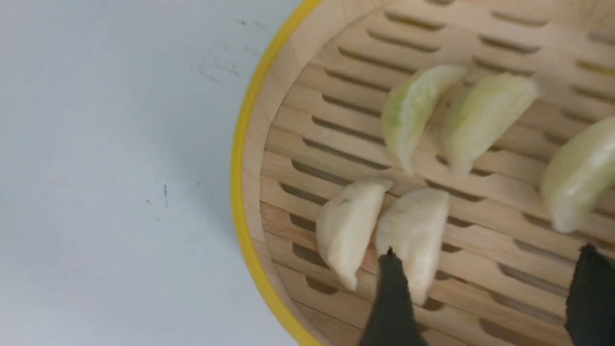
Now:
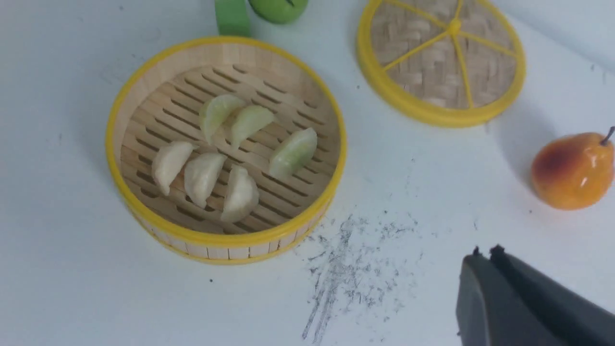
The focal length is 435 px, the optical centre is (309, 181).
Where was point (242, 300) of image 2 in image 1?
out of view
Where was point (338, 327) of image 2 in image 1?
out of view
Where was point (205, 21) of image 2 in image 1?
out of view
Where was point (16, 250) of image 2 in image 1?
out of view
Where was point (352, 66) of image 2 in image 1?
out of view
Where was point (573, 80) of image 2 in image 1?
out of view
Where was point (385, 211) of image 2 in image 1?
out of view
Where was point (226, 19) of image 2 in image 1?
out of view
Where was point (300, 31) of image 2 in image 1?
out of view
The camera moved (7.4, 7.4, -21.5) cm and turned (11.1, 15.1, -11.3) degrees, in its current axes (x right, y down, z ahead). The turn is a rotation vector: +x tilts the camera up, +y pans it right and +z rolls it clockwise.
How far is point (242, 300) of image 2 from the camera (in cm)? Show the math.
Match in image 1: out of view, so can't triangulate
Estimated depth ≈ 38.5 cm
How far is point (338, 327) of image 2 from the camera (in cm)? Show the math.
Match in image 1: out of view, so can't triangulate
Estimated depth ≈ 38.9 cm
